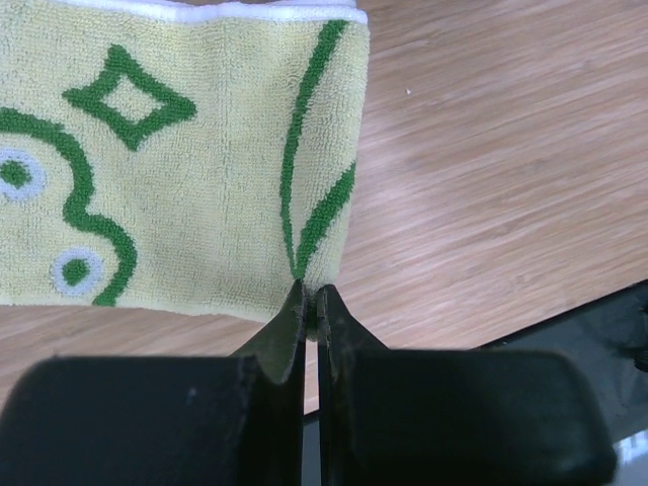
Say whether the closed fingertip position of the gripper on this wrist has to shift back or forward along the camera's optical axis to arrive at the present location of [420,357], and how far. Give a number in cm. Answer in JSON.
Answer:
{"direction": "back", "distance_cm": 11.5}

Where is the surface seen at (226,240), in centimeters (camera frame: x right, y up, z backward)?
(-4.2, 0.2, -17.0)

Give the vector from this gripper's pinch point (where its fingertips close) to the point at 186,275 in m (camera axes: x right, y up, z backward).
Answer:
(-0.057, 0.005, -0.026)

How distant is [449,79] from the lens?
0.616 feet

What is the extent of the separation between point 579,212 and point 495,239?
5.2cm

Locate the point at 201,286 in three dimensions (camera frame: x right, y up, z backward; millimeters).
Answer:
(-55, -18, -176)

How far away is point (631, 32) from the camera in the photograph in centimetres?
19.8

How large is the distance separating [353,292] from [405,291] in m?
0.028

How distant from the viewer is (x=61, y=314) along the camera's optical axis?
7.24 inches

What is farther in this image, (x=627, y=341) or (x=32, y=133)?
(x=627, y=341)

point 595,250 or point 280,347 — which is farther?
point 595,250

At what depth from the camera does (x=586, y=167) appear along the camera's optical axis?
21.3 centimetres

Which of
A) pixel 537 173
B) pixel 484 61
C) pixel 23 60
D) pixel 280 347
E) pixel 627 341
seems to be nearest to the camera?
pixel 280 347

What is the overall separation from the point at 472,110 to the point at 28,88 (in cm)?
19.0

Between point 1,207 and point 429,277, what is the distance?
0.646 ft

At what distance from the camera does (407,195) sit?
0.653 ft

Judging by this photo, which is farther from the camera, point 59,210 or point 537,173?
point 537,173

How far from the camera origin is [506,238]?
0.706ft

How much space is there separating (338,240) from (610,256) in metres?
0.184

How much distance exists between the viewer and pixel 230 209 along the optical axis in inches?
6.55

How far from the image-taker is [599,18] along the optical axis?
7.60 inches

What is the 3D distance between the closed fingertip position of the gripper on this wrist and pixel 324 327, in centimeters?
4.8

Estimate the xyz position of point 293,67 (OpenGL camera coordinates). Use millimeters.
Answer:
(-12, 67, -150)

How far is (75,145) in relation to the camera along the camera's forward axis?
15.6 centimetres

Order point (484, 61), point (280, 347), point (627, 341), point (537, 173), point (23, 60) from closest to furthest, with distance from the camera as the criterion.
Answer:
point (280, 347) < point (23, 60) < point (484, 61) < point (537, 173) < point (627, 341)

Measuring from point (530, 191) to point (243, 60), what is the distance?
0.158 metres

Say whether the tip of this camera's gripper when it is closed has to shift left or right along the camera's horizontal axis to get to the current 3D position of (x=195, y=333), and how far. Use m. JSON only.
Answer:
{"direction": "left", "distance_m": 0.061}
